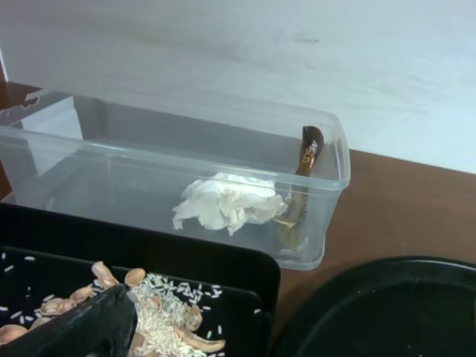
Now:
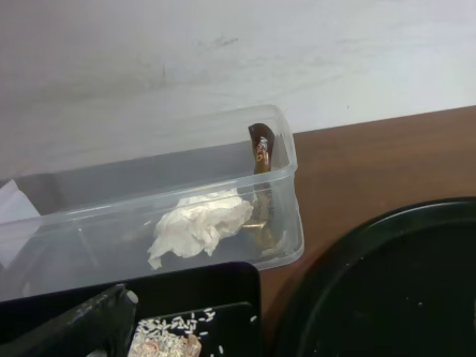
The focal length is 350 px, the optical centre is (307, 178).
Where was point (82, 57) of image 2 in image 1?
[169, 5]
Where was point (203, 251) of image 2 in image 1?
[225, 228]
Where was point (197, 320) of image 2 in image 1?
[203, 292]
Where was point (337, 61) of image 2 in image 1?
[401, 94]
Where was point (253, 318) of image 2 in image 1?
[257, 311]
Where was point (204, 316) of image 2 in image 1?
[210, 292]
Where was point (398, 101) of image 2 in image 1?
[443, 151]
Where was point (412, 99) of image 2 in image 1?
[457, 154]
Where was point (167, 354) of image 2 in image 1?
[169, 315]
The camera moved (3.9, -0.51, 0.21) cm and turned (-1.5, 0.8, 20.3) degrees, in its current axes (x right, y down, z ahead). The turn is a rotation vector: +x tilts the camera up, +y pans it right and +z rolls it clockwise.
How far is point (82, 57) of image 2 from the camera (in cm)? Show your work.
Match in image 1: (169, 5)
Lens distortion: small
Corrected for the turn = (169, 5) rotated by (1.5, -0.8, -20.3) degrees = (108, 53)
Parallax in x = 108 - 82 = 26 px
Pixels from centre = 108 - 307 = -199 px
Depth = (focal length * move right - pixels from centre * move ahead) / parallax = (350 * 3.9 - (-199) * 0.21) / 26 = (1365 - (-41.79)) / 26 = 1406.79 / 26 = 54.1 cm
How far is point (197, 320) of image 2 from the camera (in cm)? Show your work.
Match in image 1: (203, 292)
Lens distortion: small
Corrected for the turn = (203, 292) rotated by (1.5, -0.8, -20.3) degrees = (243, 312)
Parallax in x = 243 - 197 = 46 px
Pixels from centre = 243 - 307 = -64 px
Depth = (focal length * move right - pixels from centre * move ahead) / parallax = (350 * 3.9 - (-64) * 0.21) / 46 = (1365 - (-13.44)) / 46 = 1378.44 / 46 = 30.0 cm
